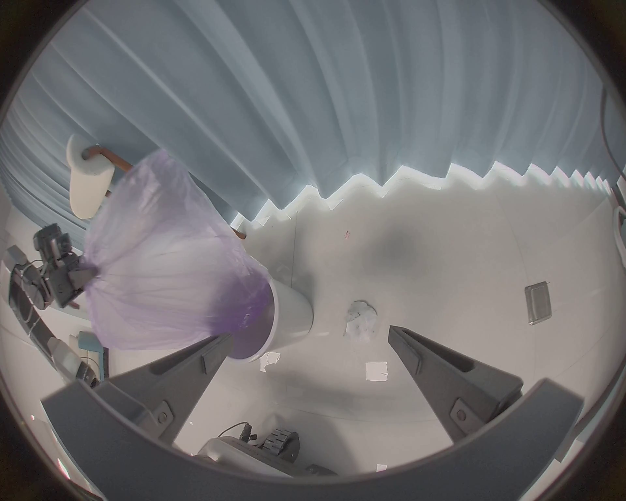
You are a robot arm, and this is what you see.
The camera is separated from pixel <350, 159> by 59.3 cm.
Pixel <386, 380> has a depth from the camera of 38.2 cm.
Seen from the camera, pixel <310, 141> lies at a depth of 46.4 cm.
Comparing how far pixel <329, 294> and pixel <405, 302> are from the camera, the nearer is pixel <405, 302>.
